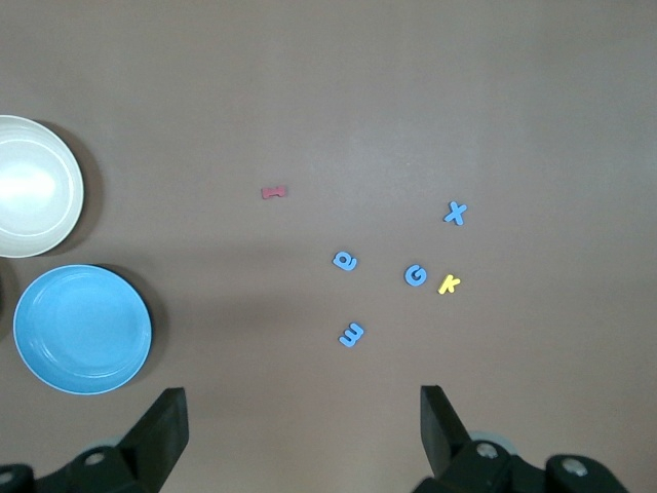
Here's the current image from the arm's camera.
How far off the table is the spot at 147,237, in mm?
roughly 0 millimetres
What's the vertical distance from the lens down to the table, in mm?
roughly 601 millimetres
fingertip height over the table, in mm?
roughly 445 millimetres
